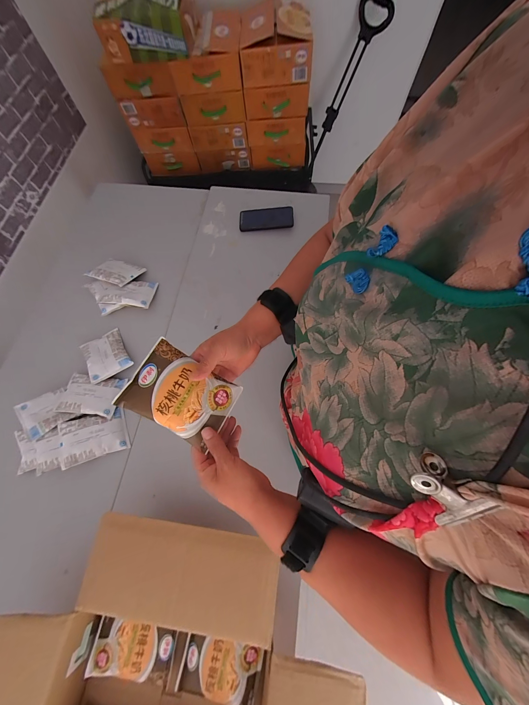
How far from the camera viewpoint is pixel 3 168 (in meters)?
0.83

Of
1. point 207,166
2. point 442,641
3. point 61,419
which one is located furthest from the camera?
point 207,166

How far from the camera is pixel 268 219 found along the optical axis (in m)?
0.77

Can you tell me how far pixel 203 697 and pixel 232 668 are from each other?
2.39 inches

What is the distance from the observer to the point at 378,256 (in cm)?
20.9

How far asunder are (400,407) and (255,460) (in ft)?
1.80

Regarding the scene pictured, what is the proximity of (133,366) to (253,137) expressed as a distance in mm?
1190

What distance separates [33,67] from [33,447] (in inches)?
52.51

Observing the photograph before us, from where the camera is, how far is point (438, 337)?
0.540 ft

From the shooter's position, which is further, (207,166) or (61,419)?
(207,166)

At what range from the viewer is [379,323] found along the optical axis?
198 millimetres

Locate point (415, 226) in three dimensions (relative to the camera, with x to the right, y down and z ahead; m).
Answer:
(0.111, -0.093, 0.184)

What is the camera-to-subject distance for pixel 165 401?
314mm

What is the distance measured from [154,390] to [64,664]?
0.45 m

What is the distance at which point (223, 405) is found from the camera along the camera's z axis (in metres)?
0.35

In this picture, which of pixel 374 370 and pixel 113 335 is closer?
pixel 374 370

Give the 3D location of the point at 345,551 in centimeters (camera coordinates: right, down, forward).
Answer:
(8.7, 21.5, 27.1)

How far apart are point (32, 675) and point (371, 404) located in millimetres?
594

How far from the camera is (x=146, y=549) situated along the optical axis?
1.317 ft

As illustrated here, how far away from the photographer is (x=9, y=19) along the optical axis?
0.82 m

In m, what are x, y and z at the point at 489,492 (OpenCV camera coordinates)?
(0.116, 0.073, 0.130)

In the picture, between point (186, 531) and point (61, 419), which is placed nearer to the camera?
point (186, 531)

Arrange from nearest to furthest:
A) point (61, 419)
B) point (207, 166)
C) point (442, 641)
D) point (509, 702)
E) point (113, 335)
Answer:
point (509, 702)
point (442, 641)
point (61, 419)
point (113, 335)
point (207, 166)
